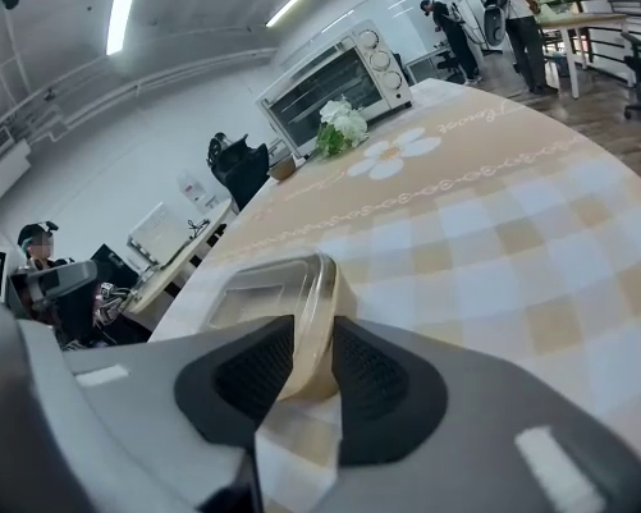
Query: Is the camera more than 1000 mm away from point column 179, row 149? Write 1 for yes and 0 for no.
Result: 1
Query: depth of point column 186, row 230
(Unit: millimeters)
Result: about 978 mm
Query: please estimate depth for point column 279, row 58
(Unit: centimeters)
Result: about 335.6 cm
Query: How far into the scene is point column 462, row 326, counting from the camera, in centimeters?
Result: about 10.5 cm
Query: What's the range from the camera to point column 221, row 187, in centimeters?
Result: about 297.9 cm
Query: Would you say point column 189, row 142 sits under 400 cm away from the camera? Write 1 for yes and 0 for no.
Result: 1
